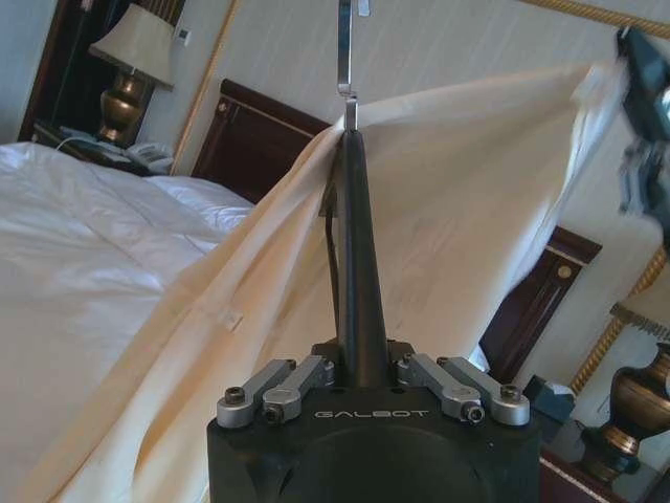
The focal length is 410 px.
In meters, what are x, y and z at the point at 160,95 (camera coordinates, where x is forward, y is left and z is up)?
(2.470, 1.067, 0.974)

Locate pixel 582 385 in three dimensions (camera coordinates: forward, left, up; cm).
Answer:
(158.6, -95.1, -49.6)

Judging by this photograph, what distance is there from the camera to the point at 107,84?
3.170 meters

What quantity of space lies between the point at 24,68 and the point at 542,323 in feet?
12.130

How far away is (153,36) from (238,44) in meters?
0.438

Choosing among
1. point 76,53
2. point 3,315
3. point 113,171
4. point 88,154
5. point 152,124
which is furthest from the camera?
point 76,53

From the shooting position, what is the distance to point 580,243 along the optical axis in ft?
5.056

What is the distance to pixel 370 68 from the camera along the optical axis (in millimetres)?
1932

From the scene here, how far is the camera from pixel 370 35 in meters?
1.932

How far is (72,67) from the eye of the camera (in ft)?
9.930

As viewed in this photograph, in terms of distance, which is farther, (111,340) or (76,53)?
(76,53)

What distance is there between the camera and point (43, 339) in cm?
63.9

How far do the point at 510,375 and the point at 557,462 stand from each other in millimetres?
511

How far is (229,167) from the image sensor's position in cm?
220.3

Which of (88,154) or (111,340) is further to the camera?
(88,154)

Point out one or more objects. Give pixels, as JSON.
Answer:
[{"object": "garment", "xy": [450, 241]}, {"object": "hanger", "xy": [355, 272]}]

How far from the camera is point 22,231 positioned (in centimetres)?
93.3

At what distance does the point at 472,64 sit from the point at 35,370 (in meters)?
1.833
